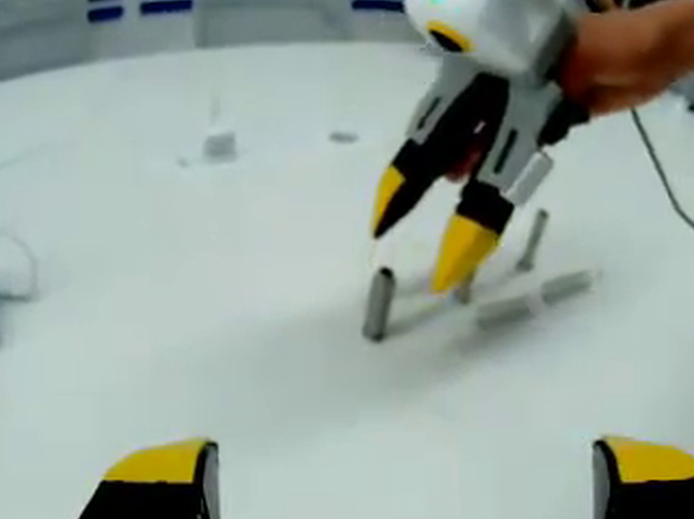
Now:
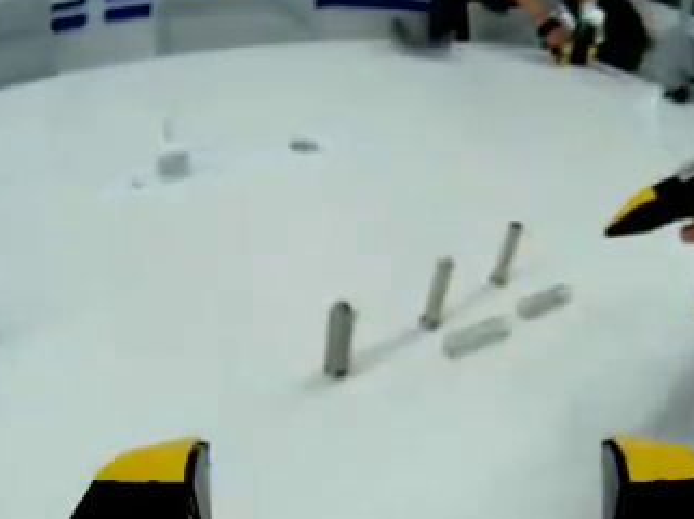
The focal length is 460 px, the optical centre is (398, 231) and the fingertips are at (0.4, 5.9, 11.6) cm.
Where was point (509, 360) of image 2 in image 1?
[533, 337]
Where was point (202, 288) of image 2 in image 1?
[244, 259]
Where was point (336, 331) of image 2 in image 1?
[376, 296]
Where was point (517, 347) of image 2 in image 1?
[542, 328]
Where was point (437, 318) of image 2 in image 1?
[468, 295]
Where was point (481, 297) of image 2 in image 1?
[508, 278]
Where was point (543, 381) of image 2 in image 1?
[565, 358]
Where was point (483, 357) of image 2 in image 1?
[510, 335]
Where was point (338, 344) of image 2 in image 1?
[377, 309]
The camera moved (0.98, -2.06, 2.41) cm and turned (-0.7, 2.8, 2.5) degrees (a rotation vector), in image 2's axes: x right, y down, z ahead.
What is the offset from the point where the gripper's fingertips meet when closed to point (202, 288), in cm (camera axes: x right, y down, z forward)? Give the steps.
Same point in image 1: (244, 259)
Lens distortion: too large to triangulate
Depth by eye ≈ 32.7 cm
Right of the camera ≈ -15.0 cm
Down from the camera ≈ 4.4 cm
From the fingertips = (right, down, depth) - fingertips = (-15.0, 4.4, 32.7) - (0.4, 5.9, 11.6) = (-15.4, -1.5, 21.1) cm
Is that point where the fingertips would close? no
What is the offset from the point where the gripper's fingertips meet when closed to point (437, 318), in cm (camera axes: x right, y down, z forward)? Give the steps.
Same point in image 1: (468, 295)
Lens distortion: small
Corrected for the turn = (468, 295) rotated by (0.7, -2.8, -2.5) degrees = (448, 286)
Shift in y = 286 - 318 = -32 px
Pixels from centre = 286 - 231 = 55 px
Depth = (focal length * move down - pixels from centre * move ahead) / shift = (460 * (-2.06) - 55 * 2.41) / (-32) = (-947.6 - 132.55) / (-32) = -1080.15 / (-32) = 33.8 cm
Right of the camera ≈ 2.9 cm
Down from the camera ≈ 6.6 cm
From the fingertips = (right, down, depth) - fingertips = (2.9, 6.6, 33.8) - (0.4, 5.9, 11.6) = (2.5, 0.7, 22.2) cm
Is that point where the fingertips would close? no
